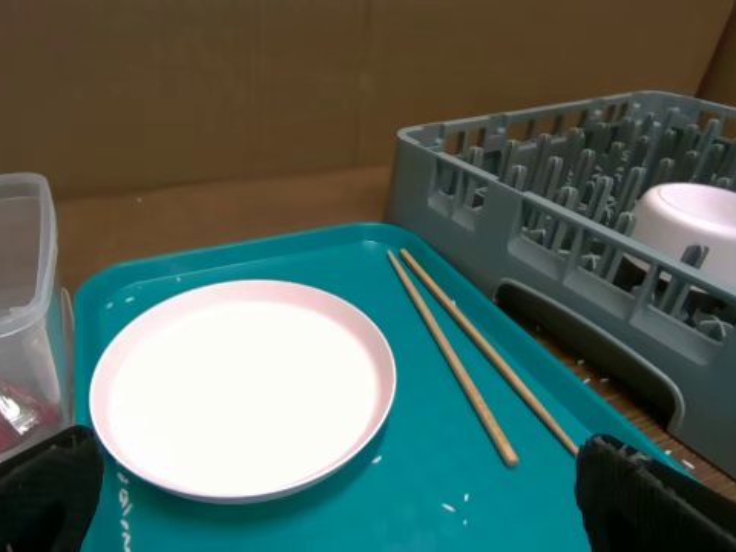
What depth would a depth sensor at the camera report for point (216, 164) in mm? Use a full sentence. The photo places point (216, 164) at a depth of 590 millimetres.
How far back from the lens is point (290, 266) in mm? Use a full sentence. Point (290, 266) sits 446 millimetres from the camera.
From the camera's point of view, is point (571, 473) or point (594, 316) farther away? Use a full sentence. Comparing point (594, 316) with point (571, 473), the object at greater depth is point (594, 316).
